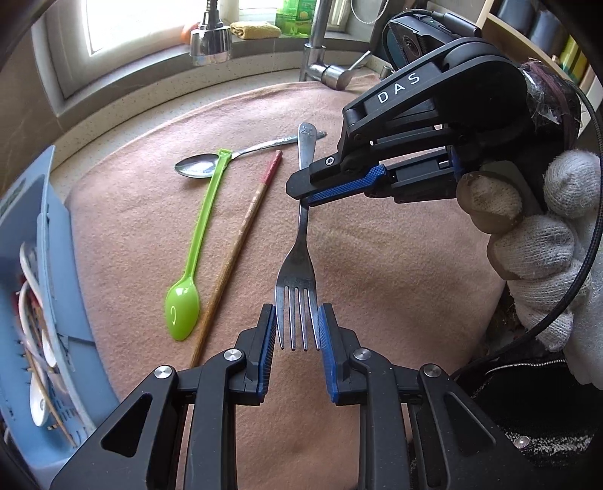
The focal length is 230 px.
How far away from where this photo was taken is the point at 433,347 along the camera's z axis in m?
0.153

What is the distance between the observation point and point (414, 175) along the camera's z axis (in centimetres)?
12.4

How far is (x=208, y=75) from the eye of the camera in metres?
0.328

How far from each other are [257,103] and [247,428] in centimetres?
34.2

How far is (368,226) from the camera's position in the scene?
19.3 centimetres

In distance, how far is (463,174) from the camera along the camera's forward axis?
8.3 centimetres

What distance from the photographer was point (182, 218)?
17.3cm

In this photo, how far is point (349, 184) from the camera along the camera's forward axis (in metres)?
0.135

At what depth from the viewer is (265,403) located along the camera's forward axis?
12.3 cm

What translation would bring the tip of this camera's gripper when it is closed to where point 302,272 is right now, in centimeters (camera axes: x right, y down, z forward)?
(0.3, -2.2, 1.0)

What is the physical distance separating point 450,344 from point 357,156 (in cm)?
16.9

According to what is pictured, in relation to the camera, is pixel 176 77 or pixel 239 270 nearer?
pixel 239 270

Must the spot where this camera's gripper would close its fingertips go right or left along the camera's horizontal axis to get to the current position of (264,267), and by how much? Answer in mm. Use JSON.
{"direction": "left", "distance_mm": 24}

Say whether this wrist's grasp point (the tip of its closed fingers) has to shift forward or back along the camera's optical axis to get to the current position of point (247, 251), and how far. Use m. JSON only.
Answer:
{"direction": "forward", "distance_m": 0.039}

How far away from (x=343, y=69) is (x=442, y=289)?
1.152 feet

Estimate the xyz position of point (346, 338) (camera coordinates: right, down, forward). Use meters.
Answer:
(0.020, 0.036, 0.089)

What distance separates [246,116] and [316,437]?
321mm

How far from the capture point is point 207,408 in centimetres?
5.0

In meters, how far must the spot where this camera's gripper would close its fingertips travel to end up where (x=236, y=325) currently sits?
0.045

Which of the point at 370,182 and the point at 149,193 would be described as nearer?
the point at 370,182

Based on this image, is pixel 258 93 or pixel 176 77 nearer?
pixel 258 93

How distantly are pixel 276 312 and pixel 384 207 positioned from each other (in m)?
0.147

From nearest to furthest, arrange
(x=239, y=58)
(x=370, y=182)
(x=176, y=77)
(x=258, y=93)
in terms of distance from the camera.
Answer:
(x=370, y=182) < (x=258, y=93) < (x=176, y=77) < (x=239, y=58)

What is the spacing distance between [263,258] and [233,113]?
198mm

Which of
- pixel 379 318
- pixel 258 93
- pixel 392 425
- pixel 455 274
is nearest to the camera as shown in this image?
pixel 392 425

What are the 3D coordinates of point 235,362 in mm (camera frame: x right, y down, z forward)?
(-22, 39, 72)

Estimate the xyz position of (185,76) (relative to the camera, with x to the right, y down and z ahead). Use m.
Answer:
(-0.206, -0.319, 0.298)
